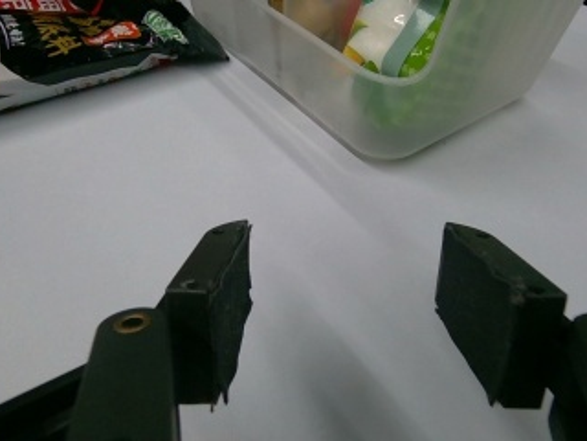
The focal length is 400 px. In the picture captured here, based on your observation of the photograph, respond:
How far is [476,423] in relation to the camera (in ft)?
0.40

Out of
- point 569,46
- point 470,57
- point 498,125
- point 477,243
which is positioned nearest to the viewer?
point 477,243

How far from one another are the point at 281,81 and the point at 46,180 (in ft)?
0.43

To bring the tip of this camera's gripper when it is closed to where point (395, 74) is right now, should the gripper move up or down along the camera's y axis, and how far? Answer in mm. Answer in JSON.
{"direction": "up", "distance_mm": 67}

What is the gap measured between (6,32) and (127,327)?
0.25 m

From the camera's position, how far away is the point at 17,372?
13.7 centimetres

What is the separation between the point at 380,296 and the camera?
0.15 metres

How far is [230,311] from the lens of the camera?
0.263 ft

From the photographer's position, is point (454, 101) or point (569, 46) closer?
point (454, 101)

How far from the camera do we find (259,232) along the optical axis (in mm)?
173

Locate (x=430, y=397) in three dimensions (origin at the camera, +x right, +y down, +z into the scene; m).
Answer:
(0.044, 0.057, 0.127)

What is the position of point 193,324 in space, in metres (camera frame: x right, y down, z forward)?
(-0.017, 0.018, 0.070)

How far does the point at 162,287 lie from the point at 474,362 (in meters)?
0.12

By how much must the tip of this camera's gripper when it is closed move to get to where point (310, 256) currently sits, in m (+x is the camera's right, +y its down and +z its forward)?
(-0.005, 0.008, 0.052)

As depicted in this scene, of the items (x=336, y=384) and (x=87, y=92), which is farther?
(x=87, y=92)

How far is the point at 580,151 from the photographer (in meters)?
0.21

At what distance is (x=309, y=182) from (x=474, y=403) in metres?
0.11

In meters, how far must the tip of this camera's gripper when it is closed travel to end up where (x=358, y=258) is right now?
0.05

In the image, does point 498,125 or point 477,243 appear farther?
point 498,125

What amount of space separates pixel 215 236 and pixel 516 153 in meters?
0.18

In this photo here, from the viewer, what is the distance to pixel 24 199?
19.2 centimetres

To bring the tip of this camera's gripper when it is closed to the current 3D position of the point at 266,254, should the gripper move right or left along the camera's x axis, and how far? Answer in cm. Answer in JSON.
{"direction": "left", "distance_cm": 2.3}

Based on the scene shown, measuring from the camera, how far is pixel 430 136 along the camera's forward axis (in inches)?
7.61

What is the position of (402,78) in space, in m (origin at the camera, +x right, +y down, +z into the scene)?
(0.045, -0.059, 0.163)

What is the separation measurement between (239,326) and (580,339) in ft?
0.21

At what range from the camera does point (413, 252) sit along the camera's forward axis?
0.16 meters

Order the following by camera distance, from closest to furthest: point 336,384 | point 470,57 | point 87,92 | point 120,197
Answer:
point 336,384, point 470,57, point 120,197, point 87,92
